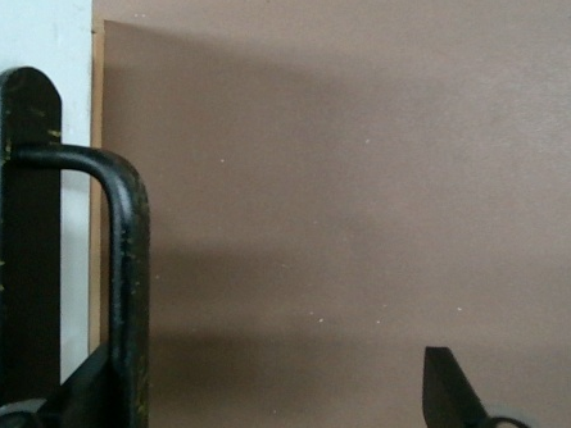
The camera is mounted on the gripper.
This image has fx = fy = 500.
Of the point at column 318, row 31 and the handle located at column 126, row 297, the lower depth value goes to the handle located at column 126, row 297.
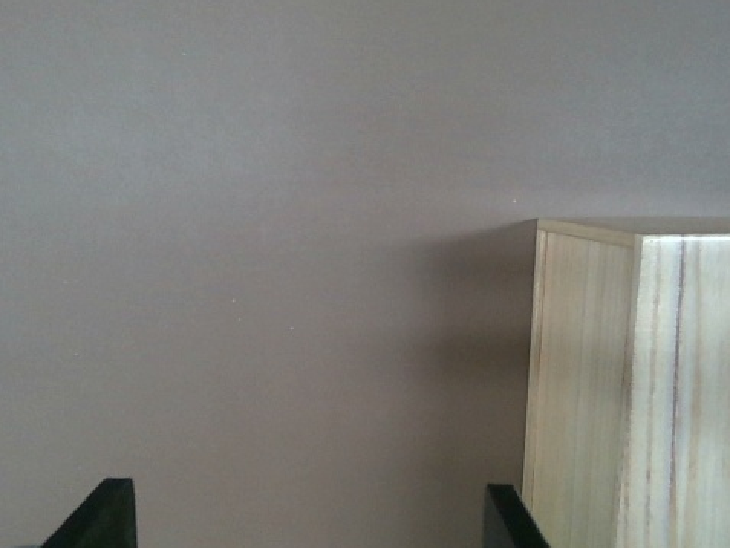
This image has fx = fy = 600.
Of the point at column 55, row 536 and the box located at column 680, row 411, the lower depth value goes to the point at column 55, row 536.
